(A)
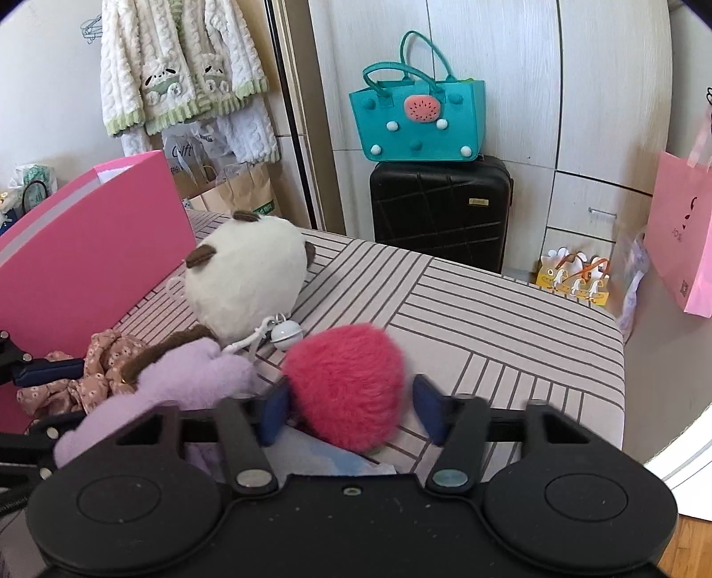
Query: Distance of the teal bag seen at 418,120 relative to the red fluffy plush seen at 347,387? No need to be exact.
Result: Roughly 0.69 metres
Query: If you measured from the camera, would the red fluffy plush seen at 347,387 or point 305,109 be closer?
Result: The red fluffy plush seen at 347,387
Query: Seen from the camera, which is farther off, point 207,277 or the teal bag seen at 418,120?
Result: The teal bag seen at 418,120
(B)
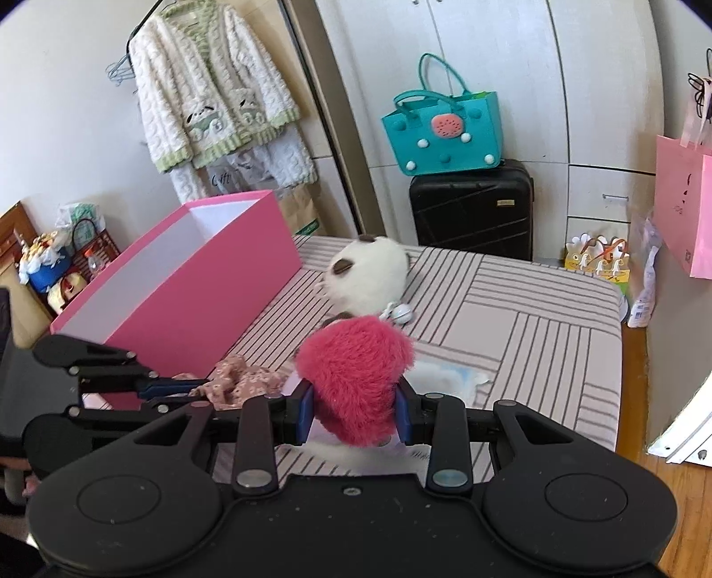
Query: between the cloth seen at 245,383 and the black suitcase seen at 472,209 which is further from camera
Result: The black suitcase
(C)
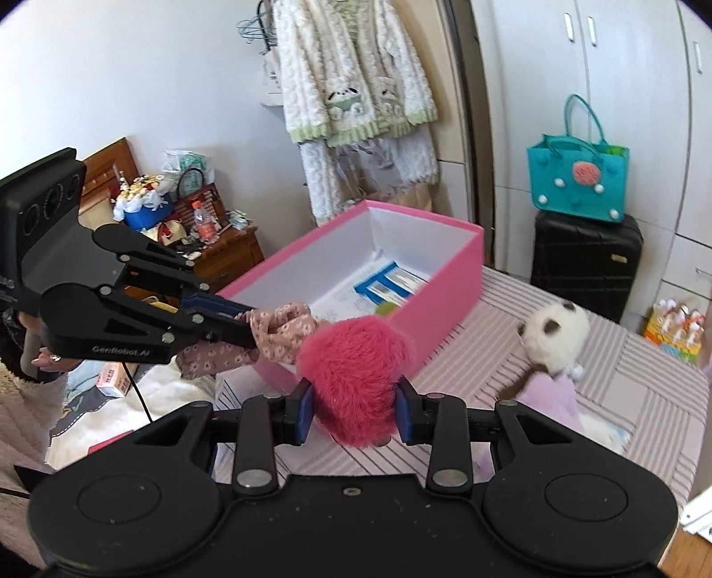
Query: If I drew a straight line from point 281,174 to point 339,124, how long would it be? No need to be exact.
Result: Roughly 0.65 metres
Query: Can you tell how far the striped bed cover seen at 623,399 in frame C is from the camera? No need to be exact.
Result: Roughly 0.26 metres
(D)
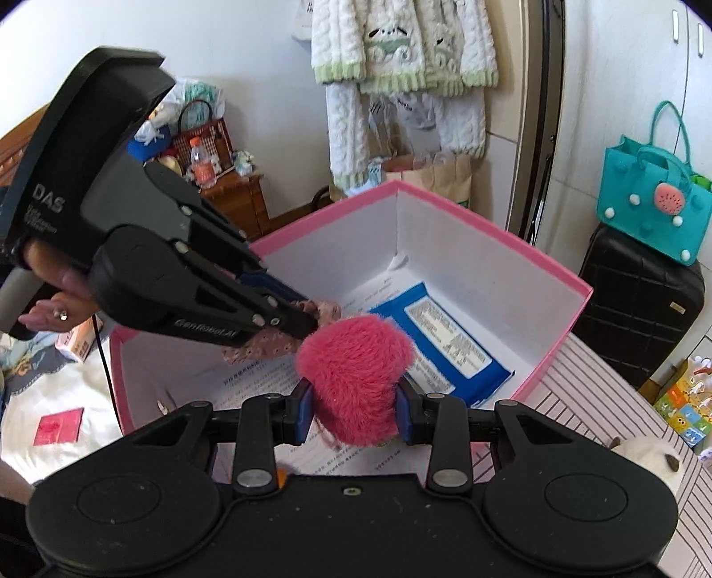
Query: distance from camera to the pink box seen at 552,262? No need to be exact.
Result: Roughly 0.19 metres
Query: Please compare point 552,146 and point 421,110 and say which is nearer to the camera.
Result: Point 552,146
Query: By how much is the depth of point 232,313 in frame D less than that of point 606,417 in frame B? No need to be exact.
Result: 0.03 metres
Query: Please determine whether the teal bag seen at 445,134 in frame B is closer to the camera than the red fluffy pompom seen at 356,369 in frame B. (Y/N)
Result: N
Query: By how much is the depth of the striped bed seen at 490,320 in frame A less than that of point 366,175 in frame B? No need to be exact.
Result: 0.99 metres
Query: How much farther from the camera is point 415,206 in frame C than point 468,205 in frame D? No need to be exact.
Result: 0.17 metres
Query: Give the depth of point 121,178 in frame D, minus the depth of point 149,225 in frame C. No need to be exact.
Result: -0.91 metres
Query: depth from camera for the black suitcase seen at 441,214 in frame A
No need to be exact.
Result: Roughly 0.73 metres
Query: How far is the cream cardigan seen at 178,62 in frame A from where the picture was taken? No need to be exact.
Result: Roughly 0.67 metres
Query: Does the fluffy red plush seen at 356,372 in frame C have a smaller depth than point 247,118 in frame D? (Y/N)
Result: Y
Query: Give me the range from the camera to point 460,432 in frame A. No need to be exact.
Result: Roughly 0.08 metres
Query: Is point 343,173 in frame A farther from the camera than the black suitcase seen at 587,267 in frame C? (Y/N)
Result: Y
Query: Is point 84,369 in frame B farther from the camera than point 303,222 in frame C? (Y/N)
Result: N
